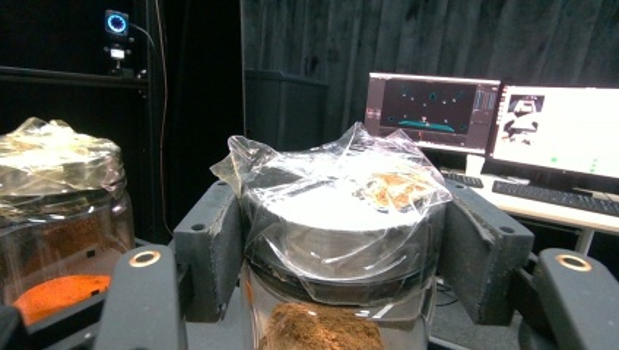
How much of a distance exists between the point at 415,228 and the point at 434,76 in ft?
6.244

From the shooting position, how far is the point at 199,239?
70mm

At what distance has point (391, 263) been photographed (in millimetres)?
74

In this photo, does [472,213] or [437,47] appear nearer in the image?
[472,213]

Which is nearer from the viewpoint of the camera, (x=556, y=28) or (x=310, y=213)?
(x=310, y=213)

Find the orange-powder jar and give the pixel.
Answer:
(62, 219)

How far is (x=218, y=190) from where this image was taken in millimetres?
91

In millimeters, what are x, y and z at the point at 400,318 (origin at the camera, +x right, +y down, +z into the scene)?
(23, 37, 80)

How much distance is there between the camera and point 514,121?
5.327 feet

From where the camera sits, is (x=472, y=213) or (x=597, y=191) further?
(x=597, y=191)

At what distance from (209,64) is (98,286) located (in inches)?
48.81

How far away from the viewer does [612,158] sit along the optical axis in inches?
54.60

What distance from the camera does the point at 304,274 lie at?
0.075 meters

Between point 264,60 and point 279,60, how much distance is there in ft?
0.363

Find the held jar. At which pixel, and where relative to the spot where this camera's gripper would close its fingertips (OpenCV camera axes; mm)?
[343,241], offset (-1, 9, -40)

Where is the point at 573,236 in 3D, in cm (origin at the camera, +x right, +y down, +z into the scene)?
(124.7, 29.4, 148.9)

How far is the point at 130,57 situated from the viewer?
1.204 metres

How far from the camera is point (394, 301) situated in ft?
0.256

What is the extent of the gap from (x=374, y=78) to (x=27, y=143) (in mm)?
1889
